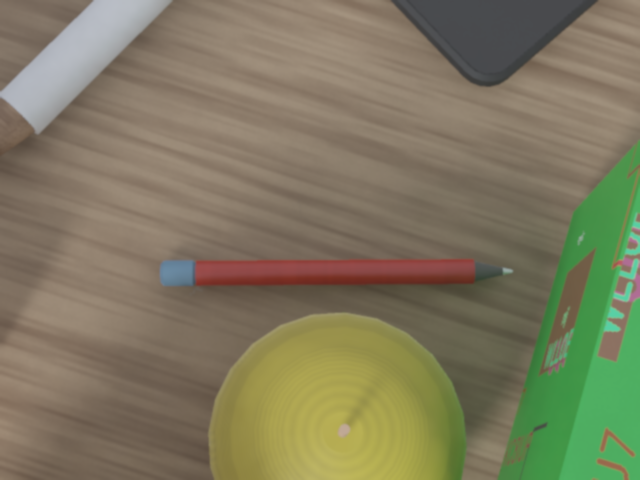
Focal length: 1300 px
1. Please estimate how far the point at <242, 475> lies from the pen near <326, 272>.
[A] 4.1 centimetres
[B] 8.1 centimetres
B
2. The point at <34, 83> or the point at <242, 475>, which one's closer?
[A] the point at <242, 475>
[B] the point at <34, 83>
A
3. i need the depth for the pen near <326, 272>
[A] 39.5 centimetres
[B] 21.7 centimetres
A
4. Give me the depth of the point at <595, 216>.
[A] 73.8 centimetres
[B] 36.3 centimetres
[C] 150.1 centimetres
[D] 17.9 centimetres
B
